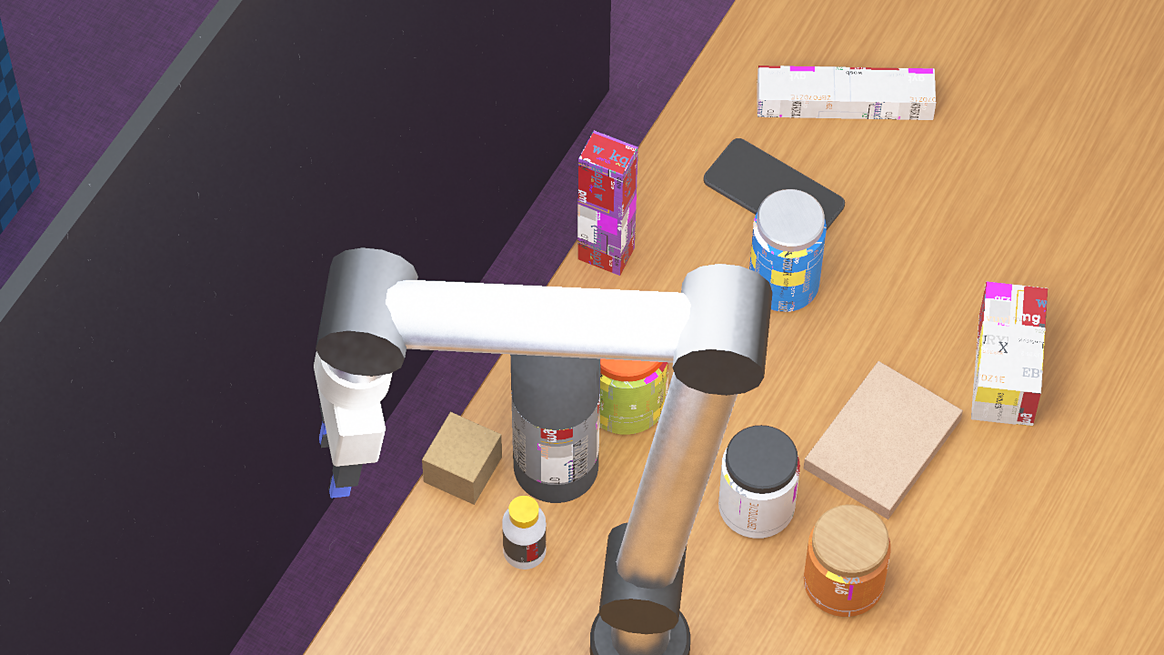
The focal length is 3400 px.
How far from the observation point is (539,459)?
340.8cm

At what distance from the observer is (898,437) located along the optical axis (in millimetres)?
3497

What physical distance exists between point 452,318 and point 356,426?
0.173m

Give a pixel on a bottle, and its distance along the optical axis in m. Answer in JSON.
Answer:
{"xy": [524, 533], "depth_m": 3.384}

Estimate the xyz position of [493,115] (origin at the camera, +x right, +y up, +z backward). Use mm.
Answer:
(-112, 269, -4317)

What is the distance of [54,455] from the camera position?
137.03 inches

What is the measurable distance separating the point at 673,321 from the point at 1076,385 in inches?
33.83

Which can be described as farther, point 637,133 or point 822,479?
point 637,133

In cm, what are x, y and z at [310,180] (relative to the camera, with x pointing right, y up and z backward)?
(-30.4, 16.5, -381.3)

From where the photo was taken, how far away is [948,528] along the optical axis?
3470mm

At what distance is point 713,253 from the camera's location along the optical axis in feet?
11.926

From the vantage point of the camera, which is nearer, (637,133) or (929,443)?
(929,443)

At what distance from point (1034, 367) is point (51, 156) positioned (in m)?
1.719

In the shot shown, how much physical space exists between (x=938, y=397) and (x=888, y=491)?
0.406ft

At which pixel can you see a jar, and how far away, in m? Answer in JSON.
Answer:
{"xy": [758, 481], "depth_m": 3.371}

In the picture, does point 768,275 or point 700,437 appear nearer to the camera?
point 700,437

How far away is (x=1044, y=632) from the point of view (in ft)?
11.189

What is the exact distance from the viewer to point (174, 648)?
4098mm

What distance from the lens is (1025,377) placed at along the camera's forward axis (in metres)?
3.477
